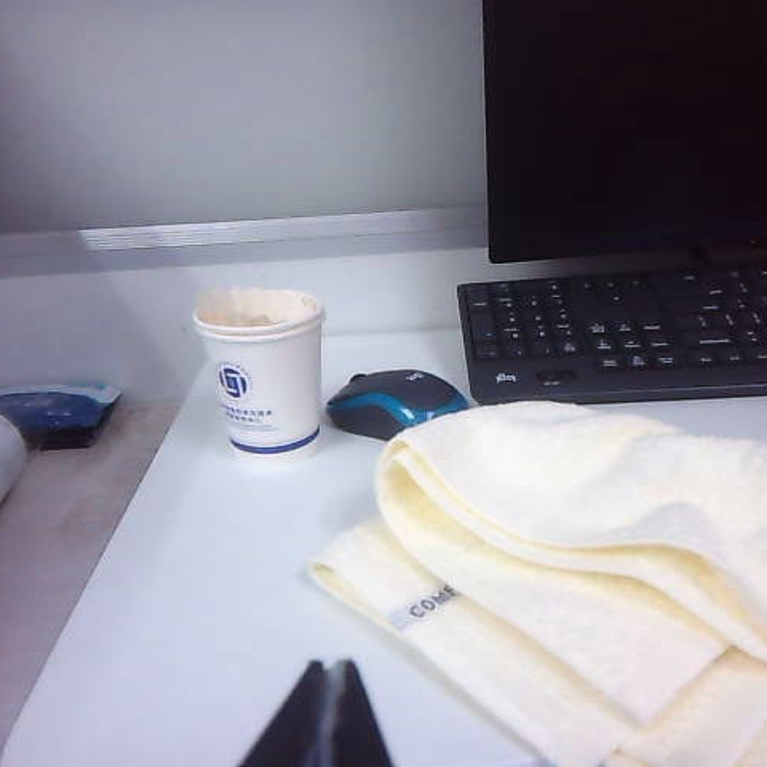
Could you work out how far sideways the hand needs to shift to line up with the cloth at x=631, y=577? Answer: 97 mm right or so.
Which way is the paper cup from the fingertips, left or right, and how far? Answer: Maybe 72 mm left.
how far do I still have to push forward to be even with the blue mouse Answer: 321 mm forward.
gripper pushed 370 mm where it points... still short of the cloth? Answer: no
Still short of the paper cup after the jaws advance 200 mm straight ahead? Answer: yes
